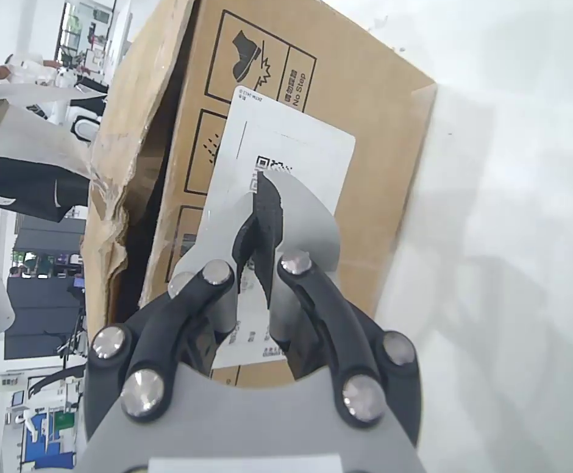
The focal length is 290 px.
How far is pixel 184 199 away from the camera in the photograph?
0.12 m

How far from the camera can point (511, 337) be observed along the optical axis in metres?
0.15

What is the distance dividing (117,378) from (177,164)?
3.12 inches

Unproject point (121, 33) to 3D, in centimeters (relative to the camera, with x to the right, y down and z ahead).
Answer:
(-107.3, -130.6, 162.0)

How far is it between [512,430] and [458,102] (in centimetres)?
17.0

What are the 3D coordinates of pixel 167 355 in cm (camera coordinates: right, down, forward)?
(-2.6, 2.6, 6.5)

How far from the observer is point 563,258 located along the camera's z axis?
0.434ft

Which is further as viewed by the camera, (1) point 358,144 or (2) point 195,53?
(1) point 358,144

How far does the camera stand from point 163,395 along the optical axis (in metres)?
0.06

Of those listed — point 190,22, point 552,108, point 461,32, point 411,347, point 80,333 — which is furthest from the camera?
point 80,333

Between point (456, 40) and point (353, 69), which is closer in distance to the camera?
point (353, 69)

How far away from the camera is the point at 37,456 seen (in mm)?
3551

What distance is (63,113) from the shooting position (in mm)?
1560

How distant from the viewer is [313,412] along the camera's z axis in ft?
0.20

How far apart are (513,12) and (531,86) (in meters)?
0.04

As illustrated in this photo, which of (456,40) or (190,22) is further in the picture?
(456,40)

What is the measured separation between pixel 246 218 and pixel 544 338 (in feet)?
0.47

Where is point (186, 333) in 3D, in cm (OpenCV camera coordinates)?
(-2.5, 2.3, 7.2)

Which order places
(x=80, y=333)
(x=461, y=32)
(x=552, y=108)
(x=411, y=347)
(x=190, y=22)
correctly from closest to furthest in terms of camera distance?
(x=411, y=347)
(x=190, y=22)
(x=552, y=108)
(x=461, y=32)
(x=80, y=333)

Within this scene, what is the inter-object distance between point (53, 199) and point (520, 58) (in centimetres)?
199.1

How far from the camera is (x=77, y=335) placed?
4244 mm

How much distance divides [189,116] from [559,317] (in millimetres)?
182

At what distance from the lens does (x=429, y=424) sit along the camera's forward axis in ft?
0.58
